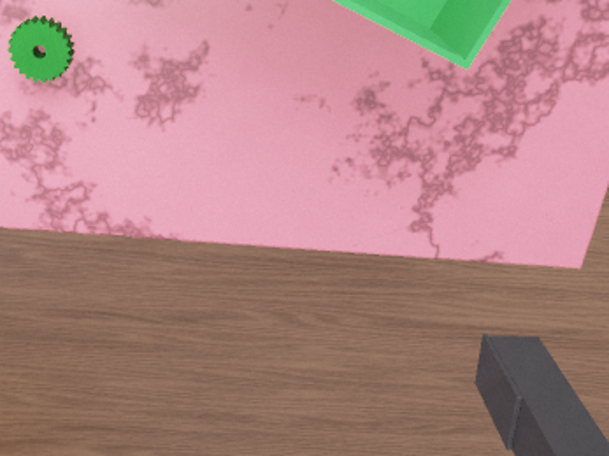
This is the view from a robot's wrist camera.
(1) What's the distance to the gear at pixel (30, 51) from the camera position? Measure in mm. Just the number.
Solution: 360
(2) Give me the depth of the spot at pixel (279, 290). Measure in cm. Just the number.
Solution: 150.6
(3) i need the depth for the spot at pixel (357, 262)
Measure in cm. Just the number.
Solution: 149.4
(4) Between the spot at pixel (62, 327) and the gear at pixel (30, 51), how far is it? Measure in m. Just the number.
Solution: 1.226
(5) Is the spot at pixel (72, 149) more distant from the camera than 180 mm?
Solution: Yep
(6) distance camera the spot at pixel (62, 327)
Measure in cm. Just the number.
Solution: 149.8
